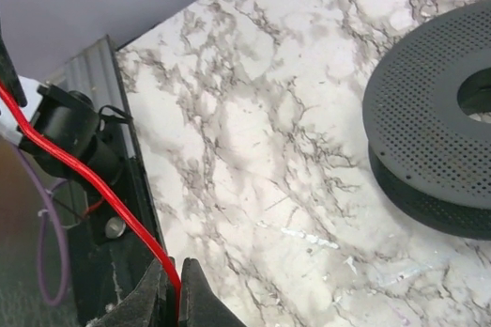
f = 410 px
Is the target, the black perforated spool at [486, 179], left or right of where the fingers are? The black perforated spool at [486, 179]? right.
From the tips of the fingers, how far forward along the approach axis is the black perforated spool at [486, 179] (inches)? Looks like 5.0 in.
